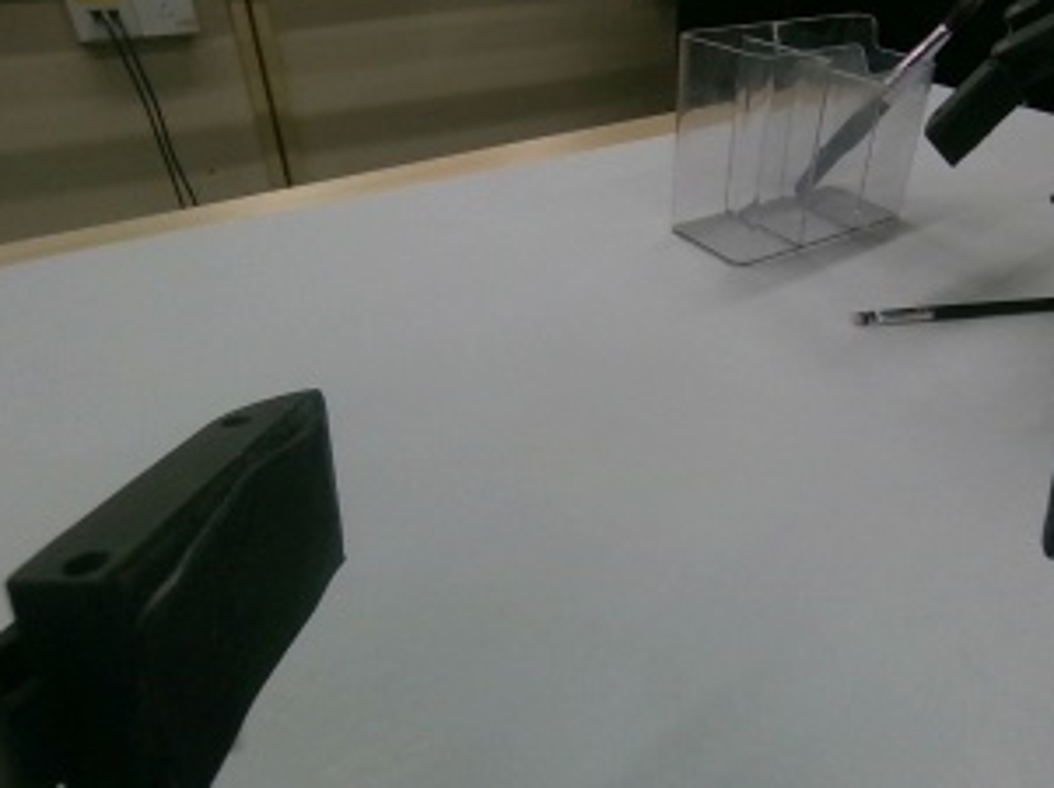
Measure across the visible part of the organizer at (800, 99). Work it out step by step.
Physical span ≈ 12.3 cm
Edge pixels: (801, 19), (801, 246)
Span in pixels = 246 − 19 = 227 px
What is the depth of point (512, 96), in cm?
166.5
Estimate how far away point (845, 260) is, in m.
0.387
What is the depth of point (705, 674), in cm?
19.0
